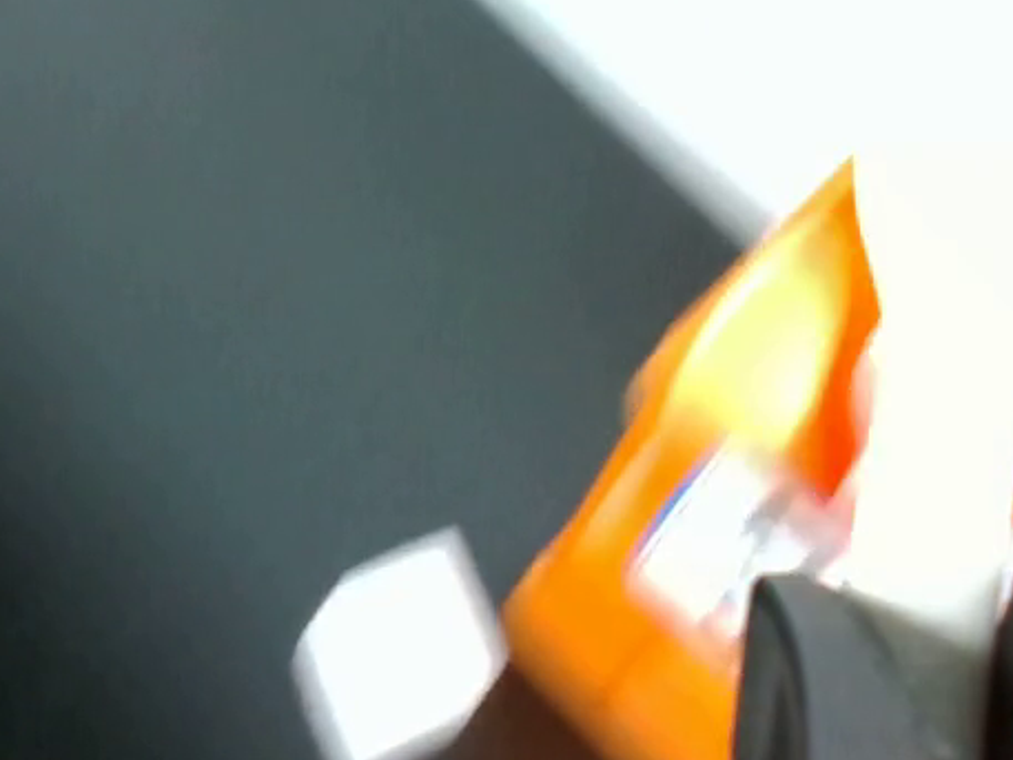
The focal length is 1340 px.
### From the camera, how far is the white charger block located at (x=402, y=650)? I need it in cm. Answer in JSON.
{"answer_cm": 35.4}

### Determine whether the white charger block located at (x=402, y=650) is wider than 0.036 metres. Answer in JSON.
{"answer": true}

